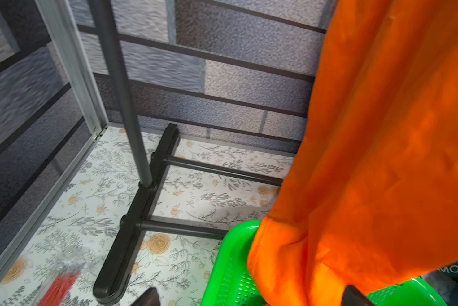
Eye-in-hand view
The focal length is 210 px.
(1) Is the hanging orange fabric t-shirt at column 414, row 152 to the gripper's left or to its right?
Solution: Going by the photo, right.
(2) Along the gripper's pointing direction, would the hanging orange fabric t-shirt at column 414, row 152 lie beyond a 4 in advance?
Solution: Nope
